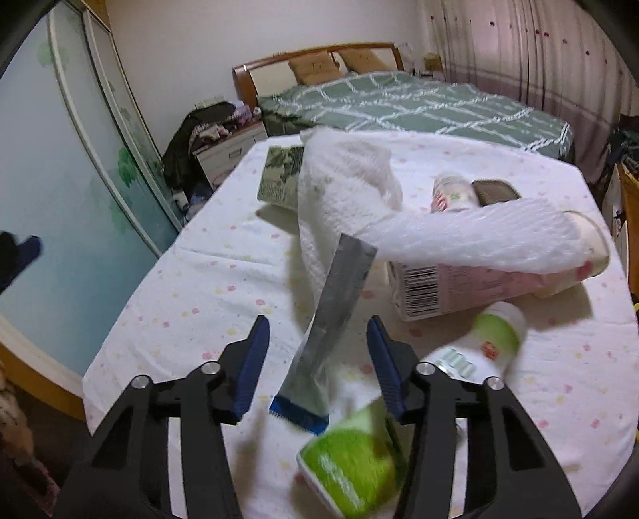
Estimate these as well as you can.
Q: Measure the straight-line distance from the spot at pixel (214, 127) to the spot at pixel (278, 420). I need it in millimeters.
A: 1921 millimeters
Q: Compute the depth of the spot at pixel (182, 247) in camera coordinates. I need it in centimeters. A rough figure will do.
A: 30 centimeters
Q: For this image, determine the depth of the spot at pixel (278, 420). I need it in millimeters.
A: 139 millimeters
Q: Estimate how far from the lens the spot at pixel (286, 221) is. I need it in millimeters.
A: 282 millimeters
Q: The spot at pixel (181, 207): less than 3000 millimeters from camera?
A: Yes
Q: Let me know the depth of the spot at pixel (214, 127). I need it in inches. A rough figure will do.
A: 60 inches
